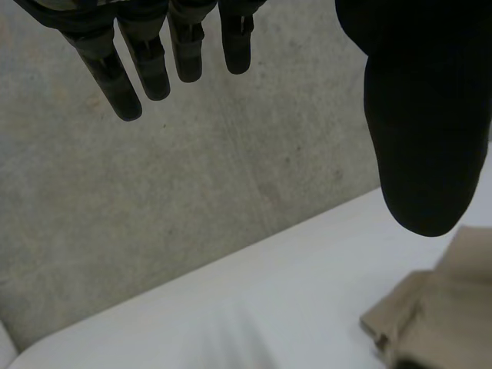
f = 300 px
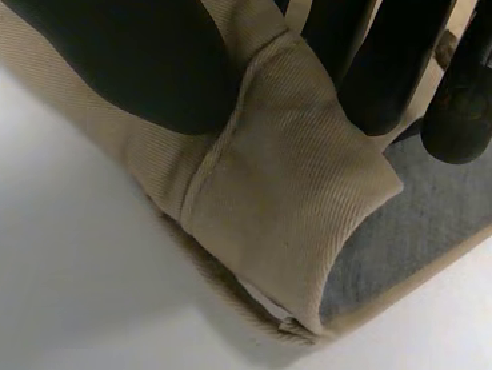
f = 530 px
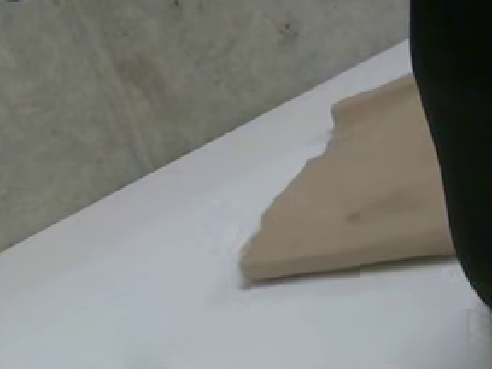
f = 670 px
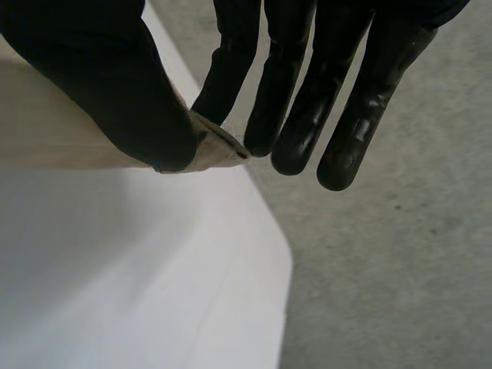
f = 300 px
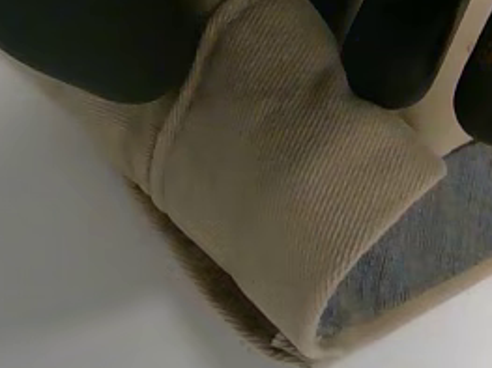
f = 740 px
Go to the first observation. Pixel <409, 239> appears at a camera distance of 471 millimeters.
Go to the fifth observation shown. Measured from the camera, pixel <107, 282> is 139 millimeters away.
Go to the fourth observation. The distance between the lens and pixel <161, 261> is 273 millimeters.
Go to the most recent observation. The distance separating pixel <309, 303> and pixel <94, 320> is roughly 40 millimeters.
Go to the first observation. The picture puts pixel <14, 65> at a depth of 566 millimeters.
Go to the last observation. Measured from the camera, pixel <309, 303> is 123 millimeters away.
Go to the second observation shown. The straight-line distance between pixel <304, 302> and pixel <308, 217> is 20 millimeters.
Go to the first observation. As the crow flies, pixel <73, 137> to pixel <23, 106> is 103 millimeters.
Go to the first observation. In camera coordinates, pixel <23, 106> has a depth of 575 millimeters.
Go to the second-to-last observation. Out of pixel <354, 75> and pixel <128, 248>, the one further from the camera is pixel <354, 75>.
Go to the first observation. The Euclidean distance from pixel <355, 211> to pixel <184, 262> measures 397 millimeters.
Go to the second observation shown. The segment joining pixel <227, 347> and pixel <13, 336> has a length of 46 millimeters.
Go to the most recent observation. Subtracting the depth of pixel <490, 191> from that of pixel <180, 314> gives -43 millimeters.
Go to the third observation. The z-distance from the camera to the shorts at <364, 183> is 459 millimeters.
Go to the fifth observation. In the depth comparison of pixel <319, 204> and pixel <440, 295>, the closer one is pixel <319, 204>.
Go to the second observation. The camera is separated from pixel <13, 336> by 114 millimeters.
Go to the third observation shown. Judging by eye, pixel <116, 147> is 722 millimeters from the camera.
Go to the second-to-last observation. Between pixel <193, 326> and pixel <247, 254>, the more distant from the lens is pixel <247, 254>.
